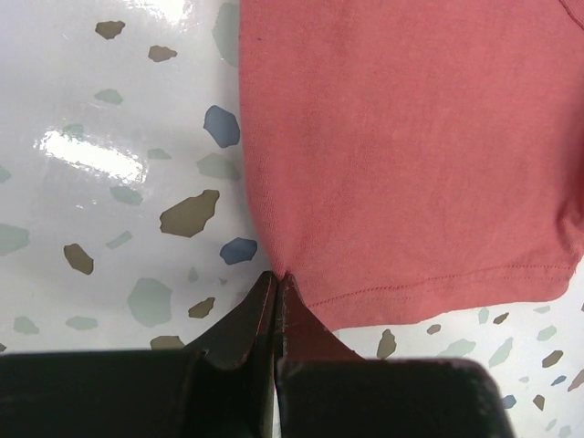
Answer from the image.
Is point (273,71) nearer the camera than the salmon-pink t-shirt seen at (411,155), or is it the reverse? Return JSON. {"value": "point (273,71)"}
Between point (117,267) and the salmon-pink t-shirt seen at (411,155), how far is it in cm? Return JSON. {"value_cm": 13.0}
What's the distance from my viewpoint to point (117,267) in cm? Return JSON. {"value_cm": 14.1}
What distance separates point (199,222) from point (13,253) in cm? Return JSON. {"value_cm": 6.8}
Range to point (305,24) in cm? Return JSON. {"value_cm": 12.4}
